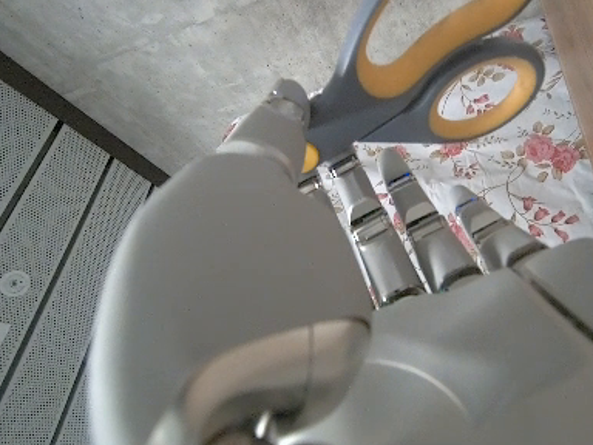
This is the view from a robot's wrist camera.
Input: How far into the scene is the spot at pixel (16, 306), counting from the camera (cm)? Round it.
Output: 123
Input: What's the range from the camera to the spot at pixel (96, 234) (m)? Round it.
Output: 1.43
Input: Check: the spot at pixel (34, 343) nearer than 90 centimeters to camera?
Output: No
